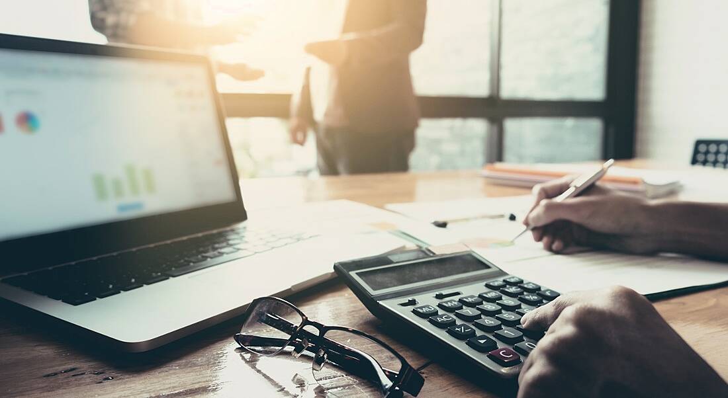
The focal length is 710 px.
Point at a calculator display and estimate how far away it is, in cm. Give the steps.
Position in the image: (421, 272)
Endpoints: (361, 279), (488, 265)
Apparent size = √((488 - 361)² + (279 - 265)²) = 128 px
Real size ≈ 9.8 cm
Distance from the camera = focal length × real size / apparent size = 710 × 9.8 / 128 = 54.4 cm
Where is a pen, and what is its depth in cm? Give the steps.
Position in the image: (578, 187)
Endpoints: (510, 240), (613, 159)
Apparent size = √((613 - 510)² + (240 - 159)²) = 131 px
Real size ≈ 13.7 cm
Distance from the camera = focal length × real size / apparent size = 710 × 13.7 / 131 = 74.3 cm
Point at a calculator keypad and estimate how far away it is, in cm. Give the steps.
Position in the image: (486, 318)
Endpoints: (398, 310), (558, 295)
Apparent size = √((558 - 398)² + (310 - 295)²) = 161 px
Real size ≈ 10.6 cm
Distance from the camera = focal length × real size / apparent size = 710 × 10.6 / 161 = 46.7 cm
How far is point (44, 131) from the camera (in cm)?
58.7
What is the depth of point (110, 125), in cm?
63.9
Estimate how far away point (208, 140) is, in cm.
74.2
